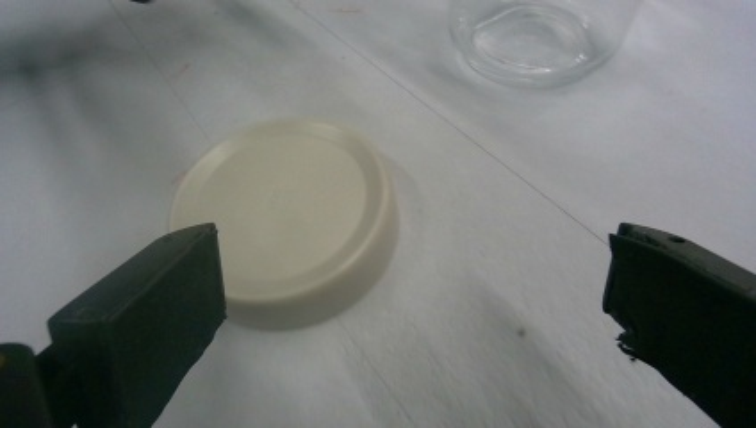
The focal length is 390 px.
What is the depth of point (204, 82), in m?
0.207
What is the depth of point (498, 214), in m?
0.150
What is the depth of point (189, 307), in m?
0.072
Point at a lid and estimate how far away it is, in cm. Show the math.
Location: (289, 186)
Edges: (237, 136), (348, 302)
Apparent span = sqrt((348 - 237)^2 + (302 - 136)^2) = 200 px
Real span: about 7.9 cm
Distance = focal length * real span / apparent span = 390 * 7.9 / 200 = 15.4 cm
